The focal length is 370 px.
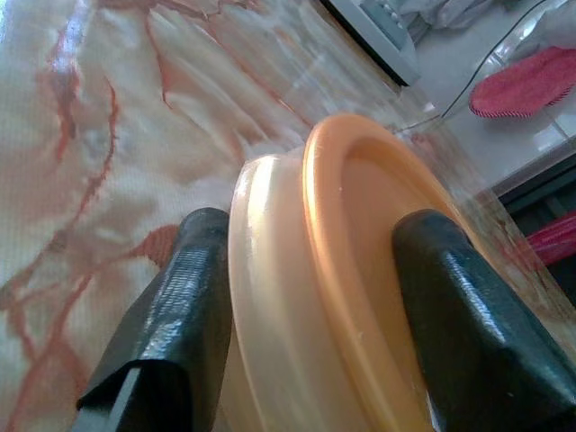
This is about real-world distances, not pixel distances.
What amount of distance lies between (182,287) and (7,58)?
0.111 m

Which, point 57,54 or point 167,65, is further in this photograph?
point 167,65

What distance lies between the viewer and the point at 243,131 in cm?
19.6

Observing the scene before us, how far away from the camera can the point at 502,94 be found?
30.81 inches

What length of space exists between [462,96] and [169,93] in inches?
34.73

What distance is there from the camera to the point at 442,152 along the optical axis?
0.563m

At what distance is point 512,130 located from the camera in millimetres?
824

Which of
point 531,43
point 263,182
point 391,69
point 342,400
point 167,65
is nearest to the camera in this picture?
point 342,400

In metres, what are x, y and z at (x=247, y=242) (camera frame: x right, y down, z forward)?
(-0.009, 0.006, 0.074)

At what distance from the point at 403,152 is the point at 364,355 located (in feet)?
0.314

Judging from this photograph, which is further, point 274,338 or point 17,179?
point 17,179

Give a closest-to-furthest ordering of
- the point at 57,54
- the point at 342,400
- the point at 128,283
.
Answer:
1. the point at 342,400
2. the point at 128,283
3. the point at 57,54

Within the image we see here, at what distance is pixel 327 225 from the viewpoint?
2.88 inches

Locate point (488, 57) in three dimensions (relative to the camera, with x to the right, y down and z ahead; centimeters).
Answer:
(45.5, -36.7, 84.3)

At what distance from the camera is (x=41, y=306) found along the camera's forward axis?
88 mm

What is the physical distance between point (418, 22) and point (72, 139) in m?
1.011

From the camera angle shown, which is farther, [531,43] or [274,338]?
[531,43]

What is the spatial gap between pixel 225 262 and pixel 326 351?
30 mm

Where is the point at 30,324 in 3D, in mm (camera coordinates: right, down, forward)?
(-62, 26, 84)

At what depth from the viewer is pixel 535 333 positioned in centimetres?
6.0

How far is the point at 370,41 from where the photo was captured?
0.576 meters

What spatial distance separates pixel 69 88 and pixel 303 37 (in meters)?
0.300

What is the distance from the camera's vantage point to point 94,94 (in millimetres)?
138
